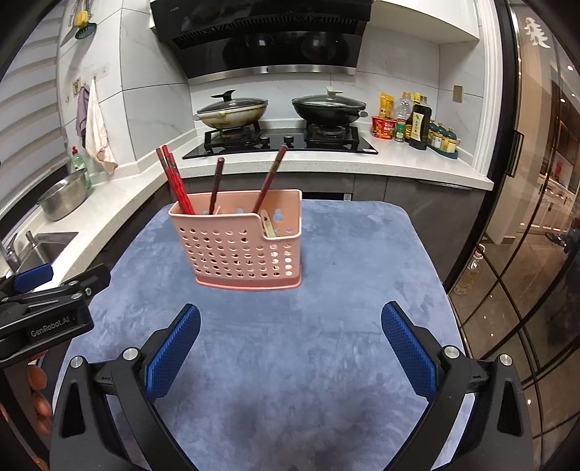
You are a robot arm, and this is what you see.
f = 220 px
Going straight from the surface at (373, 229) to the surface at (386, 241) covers 4.7 cm.
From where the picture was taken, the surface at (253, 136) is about 89.7 cm away.
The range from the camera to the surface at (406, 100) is 90.5 cm.
